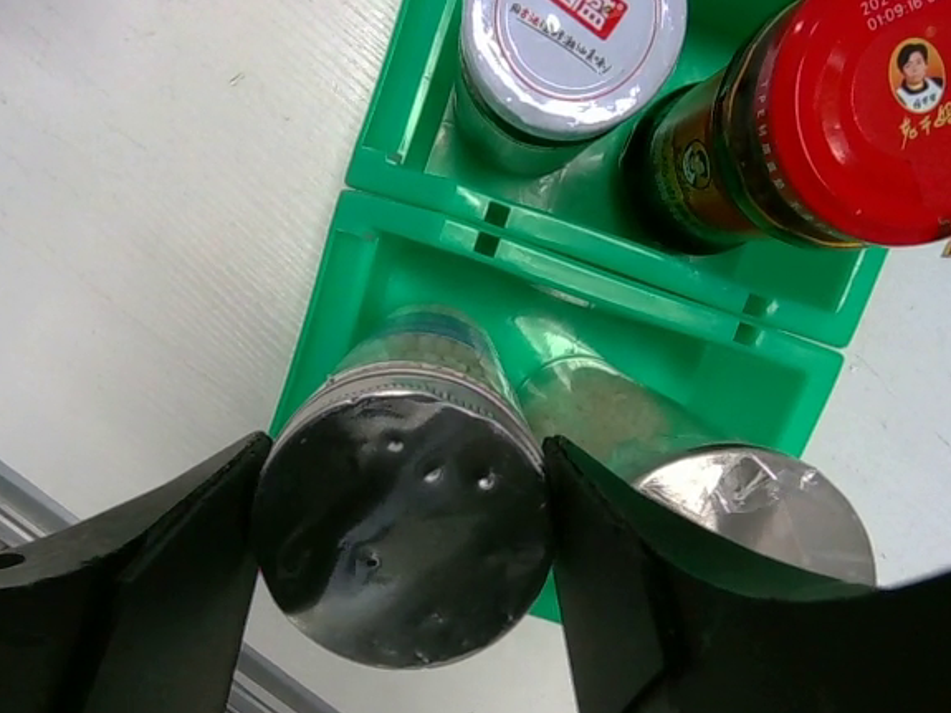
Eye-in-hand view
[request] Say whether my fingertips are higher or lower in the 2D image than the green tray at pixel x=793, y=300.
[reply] lower
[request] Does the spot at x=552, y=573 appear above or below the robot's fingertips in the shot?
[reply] below
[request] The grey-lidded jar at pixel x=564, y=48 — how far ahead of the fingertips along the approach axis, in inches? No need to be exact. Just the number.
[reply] 4
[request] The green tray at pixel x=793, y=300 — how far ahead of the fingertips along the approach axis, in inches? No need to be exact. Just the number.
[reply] 3
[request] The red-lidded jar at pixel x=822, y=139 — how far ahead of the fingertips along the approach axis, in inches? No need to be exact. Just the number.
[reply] 2
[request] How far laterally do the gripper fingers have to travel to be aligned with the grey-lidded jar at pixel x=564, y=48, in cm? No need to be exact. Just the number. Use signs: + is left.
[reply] -4
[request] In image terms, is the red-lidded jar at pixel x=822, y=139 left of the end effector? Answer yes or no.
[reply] no
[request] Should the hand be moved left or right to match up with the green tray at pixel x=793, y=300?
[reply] right
